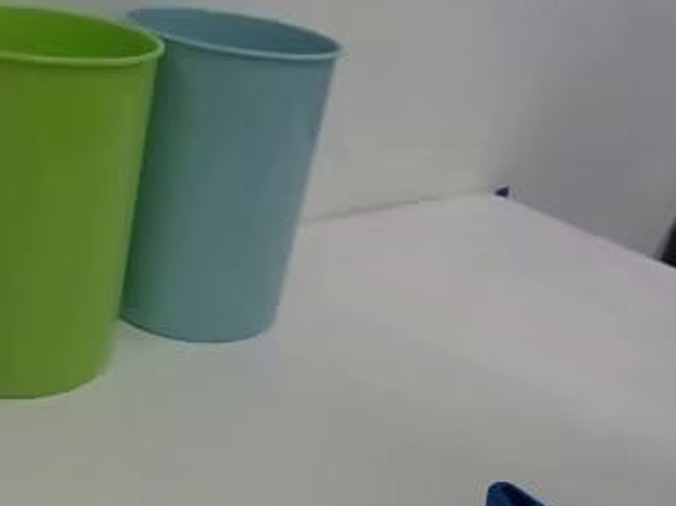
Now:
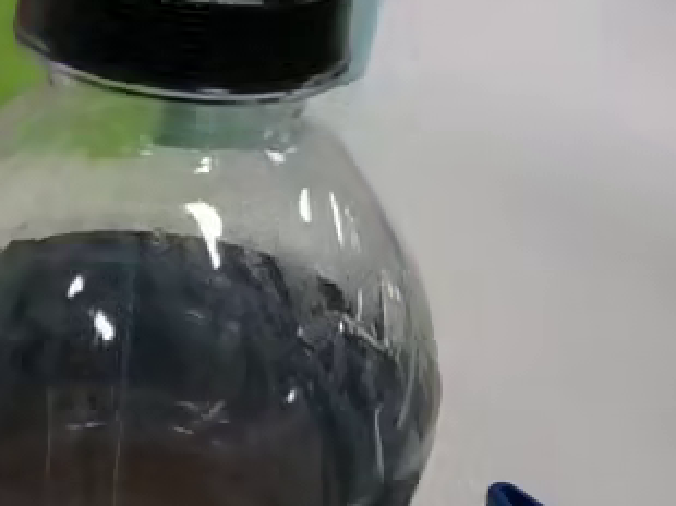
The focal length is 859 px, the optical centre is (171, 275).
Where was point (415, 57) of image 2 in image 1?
[317, 297]
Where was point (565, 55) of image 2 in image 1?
[439, 290]
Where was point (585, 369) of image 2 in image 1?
out of view
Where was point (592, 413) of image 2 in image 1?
out of view
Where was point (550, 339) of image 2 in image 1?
out of view
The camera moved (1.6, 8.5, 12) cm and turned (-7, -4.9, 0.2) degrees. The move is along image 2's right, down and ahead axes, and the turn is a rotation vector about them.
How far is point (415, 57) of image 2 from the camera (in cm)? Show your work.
Same point in image 1: (317, 297)
Lens distortion: small
Without the rotation = (317, 297) rotated by (7, 4.9, -0.2) degrees = (395, 191)
Shift in y = 191 - 57 = 134 px
Pixels from centre = 191 - 275 = -84 px
Depth = (focal length * move down - pixels from centre * move ahead) / shift = (859 * 8.5 - (-84) * 12) / 134 = (7301.5 - (-1008)) / 134 = 8309.5 / 134 = 62.0 cm
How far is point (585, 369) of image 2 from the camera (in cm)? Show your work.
Same point in image 1: out of view, so can't triangulate
Depth: about 30.9 cm
